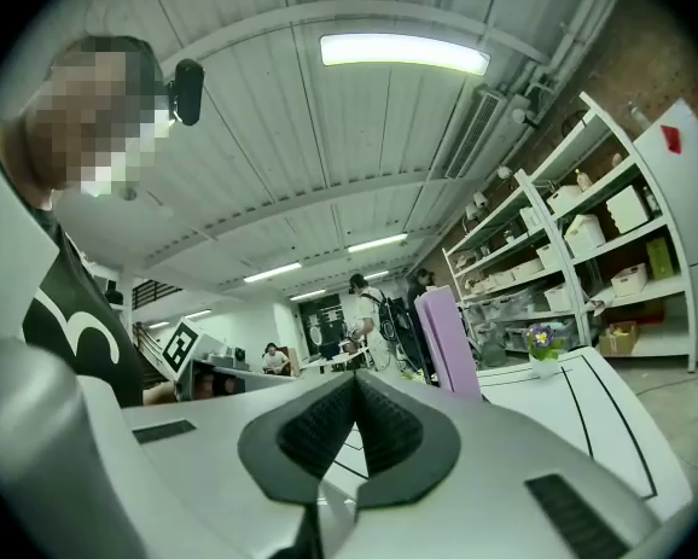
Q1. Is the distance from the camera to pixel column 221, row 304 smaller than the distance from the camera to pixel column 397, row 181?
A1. no

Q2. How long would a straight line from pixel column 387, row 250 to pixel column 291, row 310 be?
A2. about 3.76 m

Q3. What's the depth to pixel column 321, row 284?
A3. about 5.90 m

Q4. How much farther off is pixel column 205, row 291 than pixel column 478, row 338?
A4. about 1.39 m

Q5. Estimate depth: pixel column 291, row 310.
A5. about 6.11 m

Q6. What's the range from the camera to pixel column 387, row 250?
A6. about 5.16 m

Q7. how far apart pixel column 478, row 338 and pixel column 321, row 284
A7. about 4.59 m

